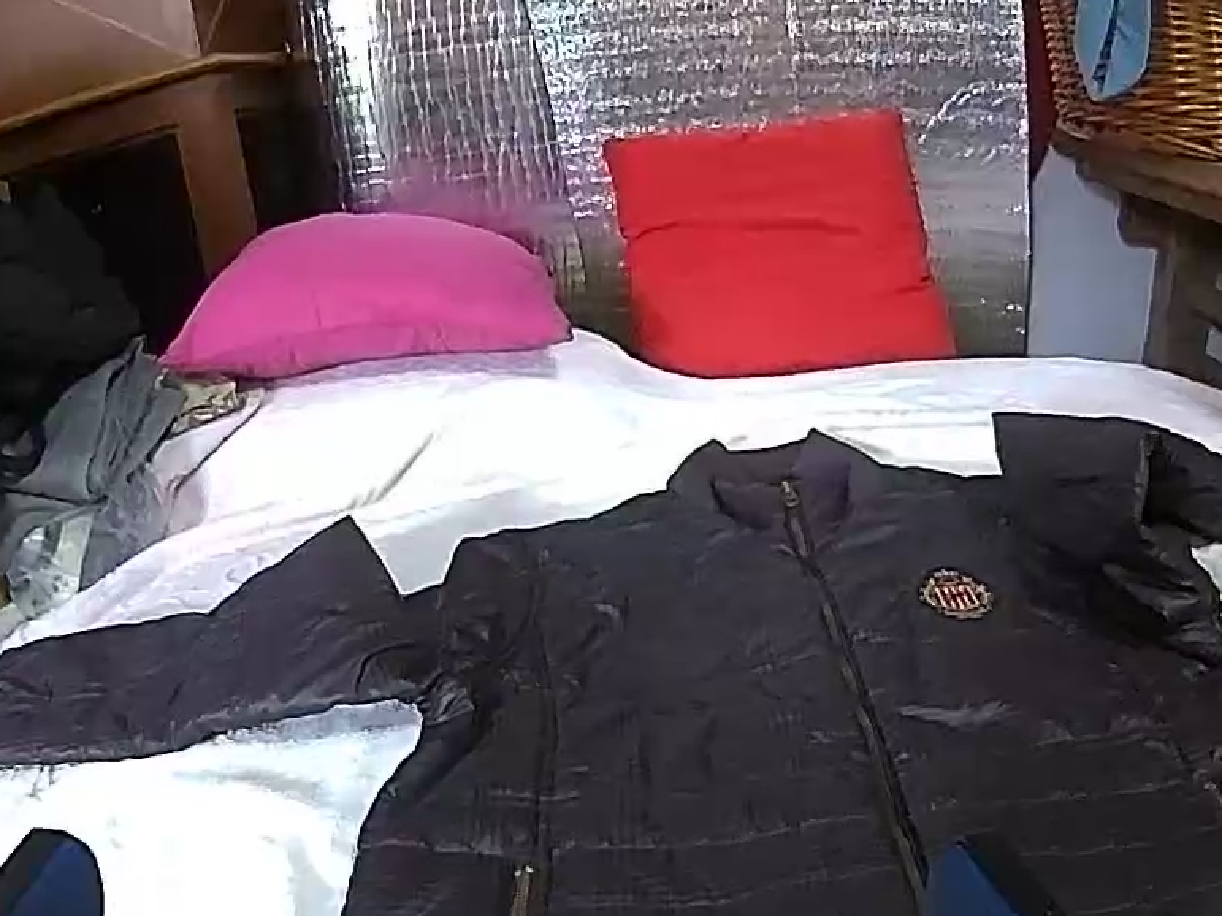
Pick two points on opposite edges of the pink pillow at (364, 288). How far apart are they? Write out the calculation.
Physical size ≈ 36.6 cm
Edge pixels: (196, 308), (544, 268)
Apparent size = √((544 − 196)² + (308 − 268)²) = 350 px
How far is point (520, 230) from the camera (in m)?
1.328
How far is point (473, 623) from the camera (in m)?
0.582
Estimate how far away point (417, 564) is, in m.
0.743
